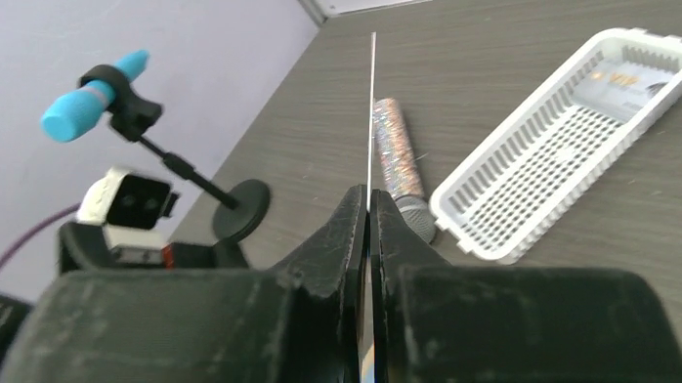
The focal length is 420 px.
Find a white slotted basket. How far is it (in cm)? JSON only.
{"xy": [555, 144], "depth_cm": 43.3}
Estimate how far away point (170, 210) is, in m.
0.343
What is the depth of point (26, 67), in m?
0.609
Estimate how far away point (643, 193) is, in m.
0.359
